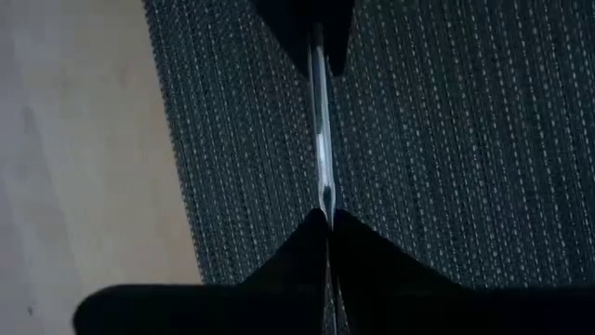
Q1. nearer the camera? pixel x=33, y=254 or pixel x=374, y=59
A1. Pixel x=374, y=59.

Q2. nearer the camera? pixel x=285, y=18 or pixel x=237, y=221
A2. Pixel x=285, y=18.

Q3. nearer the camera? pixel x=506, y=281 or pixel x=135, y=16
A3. Pixel x=506, y=281.

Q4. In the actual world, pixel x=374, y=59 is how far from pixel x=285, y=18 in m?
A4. Approximately 0.098 metres.

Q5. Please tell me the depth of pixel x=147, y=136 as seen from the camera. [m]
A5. Approximately 0.214 metres.

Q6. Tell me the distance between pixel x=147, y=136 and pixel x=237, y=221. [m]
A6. Approximately 0.090 metres.

